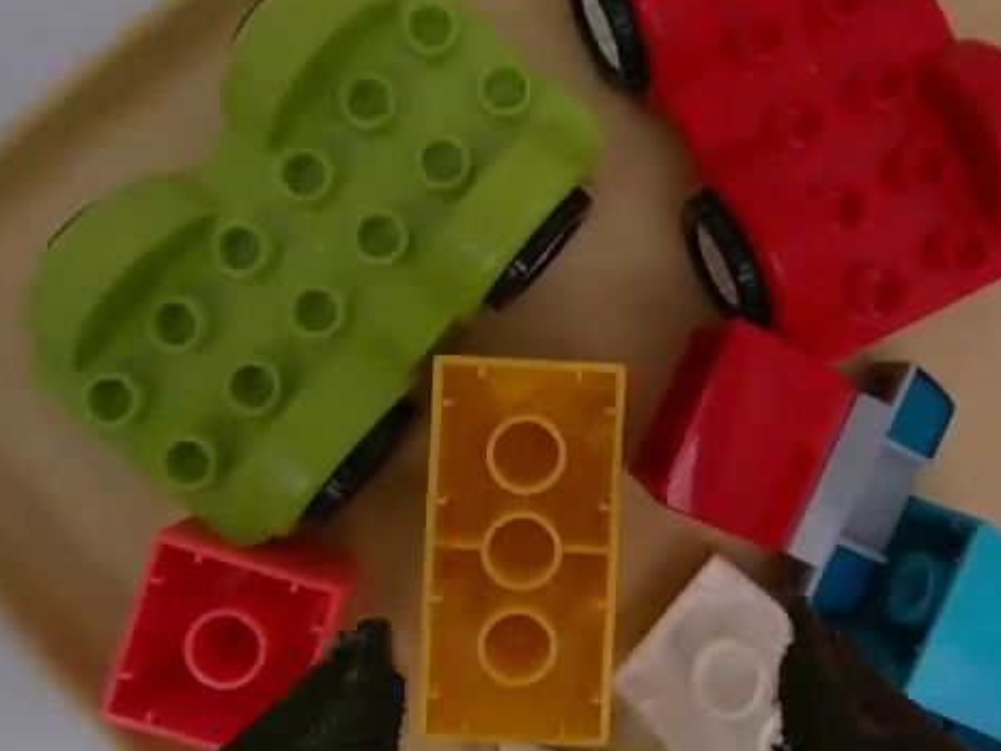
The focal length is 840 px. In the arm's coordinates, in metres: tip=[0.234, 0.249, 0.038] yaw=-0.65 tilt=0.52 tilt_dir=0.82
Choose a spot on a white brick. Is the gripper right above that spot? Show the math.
White brick: at (720, 678)
Spot straight below the gripper: (569, 584)
Offset right in the picture ≈ 0.026 m
Offset up in the picture ≈ -0.017 m
Picture right, in the arm's axes = (cos(yaw), sin(yaw)) = (cos(-0.65), sin(-0.65)) = (0.796, -0.605)
Picture up, in the arm's axes = (-sin(yaw), cos(yaw)) = (0.605, 0.796)
Move = offset right × picture right + offset up × picture up = 0.026 × (0.796, -0.605) + (-0.017) × (0.605, 0.796) = (0.010, -0.029) m
New position = tip + move = (0.234, 0.249) + (0.010, -0.029) = (0.244, 0.220) m
Length of the move = √(0.010² + (-0.029)²) = 0.031 m
Lined up (within 0.02 m)? 0.031 ≥ 0.02, so no
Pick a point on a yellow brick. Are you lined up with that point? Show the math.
Yellow brick: at (524, 549)
Spot straight below the gripper: (569, 584)
Offset right in the picture ≈ -0.008 m
Offset up in the picture ≈ 0.007 m
Picture right, in the arm's axes = (cos(yaw), sin(yaw)) = (cos(-0.65), sin(-0.65)) = (0.796, -0.605)
Picture up, in the arm's axes = (-sin(yaw), cos(yaw)) = (0.605, 0.796)
Move = offset right × picture right + offset up × picture up = -0.008 × (0.796, -0.605) + 0.007 × (0.605, 0.796) = (-0.002, 0.010) m
New position = tip + move = (0.234, 0.249) + (-0.002, 0.010) = (0.232, 0.259) m
Length of the move = √((-0.002)² + 0.010²) = 0.010 m
Lined up (within 0.02 m)? 0.010 < 0.02, so yes
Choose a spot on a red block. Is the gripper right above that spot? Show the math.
Red block: at (750, 431)
Spot straight below the gripper: (569, 584)
Offset right in the picture ≈ 0.030 m
Offset up in the picture ≈ 0.027 m
Picture right, in the arm's axes = (cos(yaw), sin(yaw)) = (cos(-0.65), sin(-0.65)) = (0.796, -0.605)
Picture up, in the arm's axes = (-sin(yaw), cos(yaw)) = (0.605, 0.796)
Move = offset right × picture right + offset up × picture up = 0.030 × (0.796, -0.605) + 0.027 × (0.605, 0.796) = (0.040, 0.003) m
New position = tip + move = (0.234, 0.249) + (0.040, 0.003) = (0.274, 0.252) m
Length of the move = √(0.040² + 0.003²) = 0.040 m
Lined up (within 0.02 m)? 0.040 ≥ 0.02, so no
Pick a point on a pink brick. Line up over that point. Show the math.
Pink brick: at (227, 633)
Spot straight below the gripper: (569, 584)
Offset right in the picture ≈ -0.059 m
Offset up in the picture ≈ -0.008 m
Picture right, in the arm's axes = (cos(yaw), sin(yaw)) = (cos(-0.65), sin(-0.65)) = (0.796, -0.605)
Picture up, in the arm's axes = (-sin(yaw), cos(yaw)) = (0.605, 0.796)
Move = offset right × picture right + offset up × picture up = -0.059 × (0.796, -0.605) + (-0.008) × (0.605, 0.796) = (-0.052, 0.029) m
New position = tip + move = (0.234, 0.249) + (-0.052, 0.029) = (0.182, 0.278) m
Length of the move = √((-0.052)² + 0.029²) = 0.060 m
Lined up to begin with (within 0.02 m)? 0.060 ≥ 0.02, so no
